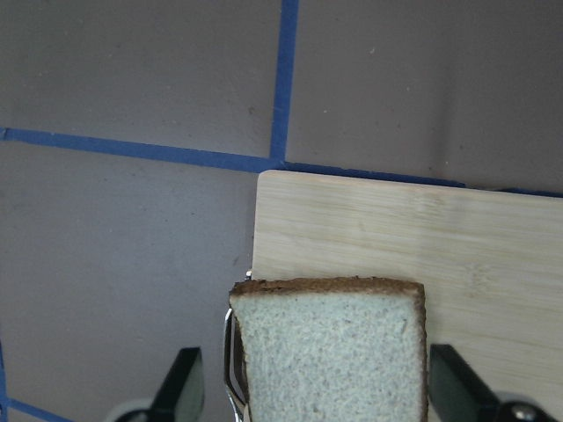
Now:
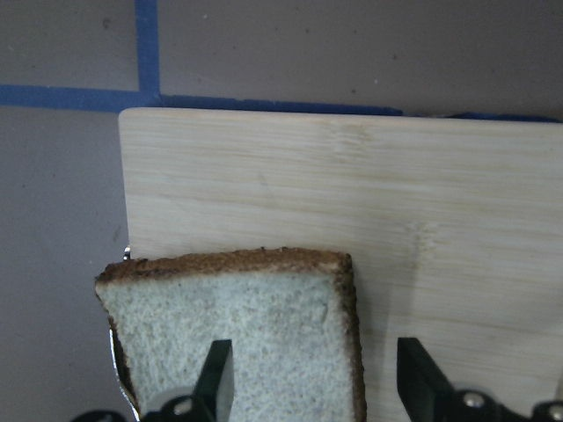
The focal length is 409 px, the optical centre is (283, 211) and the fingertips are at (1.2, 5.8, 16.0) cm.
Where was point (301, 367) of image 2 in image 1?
[382, 367]
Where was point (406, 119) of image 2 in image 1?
[470, 190]
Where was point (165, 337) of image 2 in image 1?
[278, 339]
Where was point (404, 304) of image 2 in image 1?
[462, 324]
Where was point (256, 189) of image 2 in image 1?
[356, 233]
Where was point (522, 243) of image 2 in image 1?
[551, 282]
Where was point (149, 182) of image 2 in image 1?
[275, 224]
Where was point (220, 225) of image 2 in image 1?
[325, 258]
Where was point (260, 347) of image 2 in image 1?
[352, 350]
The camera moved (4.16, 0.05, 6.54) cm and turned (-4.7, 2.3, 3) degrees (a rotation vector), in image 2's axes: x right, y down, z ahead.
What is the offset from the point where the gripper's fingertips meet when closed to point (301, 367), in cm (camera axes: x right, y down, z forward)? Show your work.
Same point in image 1: (382, 367)
Lens distortion: small
Corrected for the turn = (382, 367) rotated by (4.7, -2.3, -3) degrees = (369, 324)
Disparity in x = 369 − 301 = 68 px
Pixels from centre = 369 − 283 = 86 px
Depth = (focal length × move right − pixels from centre × move ahead) / disparity = (409 × 4.16 − 86 × 6.54) / 68 = (1701.44 − 562.44) / 68 = 1139 / 68 = 16.8 cm
Right of the camera = (x − centre x) × depth / focal length = (301 − 283) × 16.8 / 409 = 0.7 cm
Down from the camera = (y − centre y) × depth / focal length = (367 − 211) × 16.8 / 409 = 6.4 cm
From the fingertips = (right, down, depth) − fingertips = (0.7, 6.4, 16.8) − (1.2, 5.8, 16.0) = (-0.5, 0.6, 0.8) cm
Is that point where the fingertips would close? maybe
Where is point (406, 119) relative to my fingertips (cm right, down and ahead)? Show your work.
Same point in image 1: (470, 190)
Lens distortion: small
Corrected for the turn = (470, 190) rotated by (4.7, -2.3, -3) degrees = (450, 148)
Disparity in x = 450 − 406 = 44 px
Pixels from centre = 450 − 283 = 167 px
Depth = (focal length × move right − pixels from centre × move ahead) / disparity = (409 × 4.16 − 167 × 6.54) / 44 = (1701.44 − 1092.18) / 44 = 609.26 / 44 = 13.8 cm
Right of the camera = (x − centre x) × depth / focal length = (406 − 283) × 13.8 / 409 = 4.2 cm
Down from the camera = (y − centre y) × depth / focal length = (119 − 211) × 13.8 / 409 = -3.1 cm
From the fingertips = (right, down, depth) − fingertips = (4.2, -3.1, 13.8) − (1.2, 5.8, 16.0) = (3.0, -8.9, -2.2) cm
Is that point where the fingertips would close? no
